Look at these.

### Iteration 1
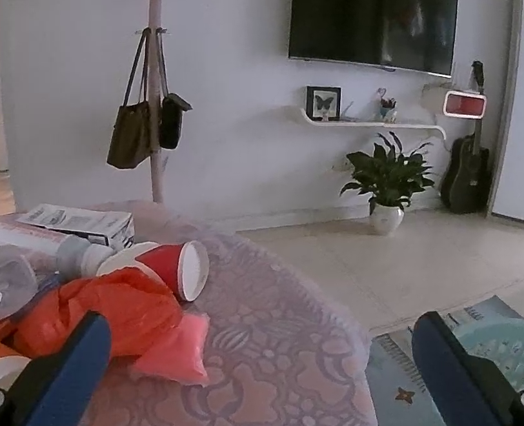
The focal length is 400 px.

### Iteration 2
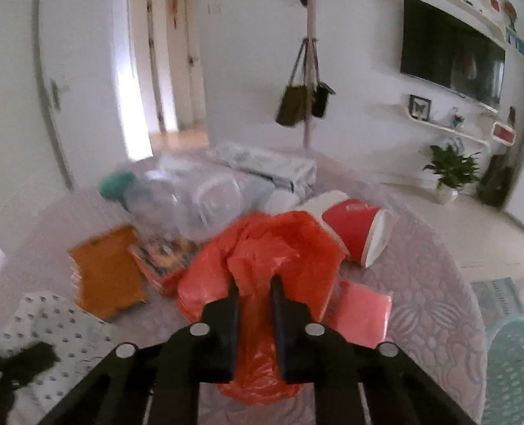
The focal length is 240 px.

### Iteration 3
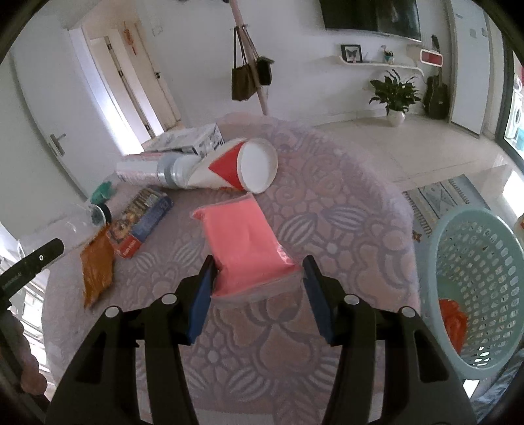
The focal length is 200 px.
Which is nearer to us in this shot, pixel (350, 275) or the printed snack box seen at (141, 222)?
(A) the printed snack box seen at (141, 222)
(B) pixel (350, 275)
B
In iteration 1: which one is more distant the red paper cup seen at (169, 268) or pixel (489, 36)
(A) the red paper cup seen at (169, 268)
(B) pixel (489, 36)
B
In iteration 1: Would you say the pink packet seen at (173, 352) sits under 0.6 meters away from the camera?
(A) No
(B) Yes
B
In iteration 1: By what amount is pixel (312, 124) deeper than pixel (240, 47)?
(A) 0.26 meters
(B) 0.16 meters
A
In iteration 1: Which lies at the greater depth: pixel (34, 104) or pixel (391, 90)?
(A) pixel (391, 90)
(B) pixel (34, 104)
A
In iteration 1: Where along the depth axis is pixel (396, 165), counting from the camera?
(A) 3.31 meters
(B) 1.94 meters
B
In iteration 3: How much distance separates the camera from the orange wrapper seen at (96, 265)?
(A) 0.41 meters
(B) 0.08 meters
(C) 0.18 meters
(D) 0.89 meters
C
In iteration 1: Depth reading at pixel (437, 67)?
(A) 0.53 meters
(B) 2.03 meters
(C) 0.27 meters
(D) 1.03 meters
B
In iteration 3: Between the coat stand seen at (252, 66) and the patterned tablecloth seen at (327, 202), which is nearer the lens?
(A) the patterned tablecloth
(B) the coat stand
A
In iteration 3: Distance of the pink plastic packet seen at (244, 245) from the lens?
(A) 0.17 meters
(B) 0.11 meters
B
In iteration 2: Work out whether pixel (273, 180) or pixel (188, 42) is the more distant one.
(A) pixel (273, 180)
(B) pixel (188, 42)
B
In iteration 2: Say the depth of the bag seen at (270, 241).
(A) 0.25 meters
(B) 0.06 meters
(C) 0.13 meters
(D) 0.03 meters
C
